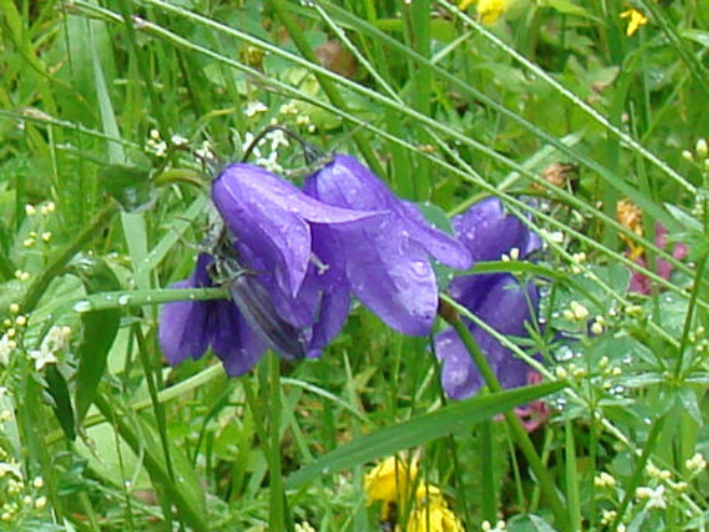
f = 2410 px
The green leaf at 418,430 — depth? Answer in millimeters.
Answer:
About 318 millimeters.
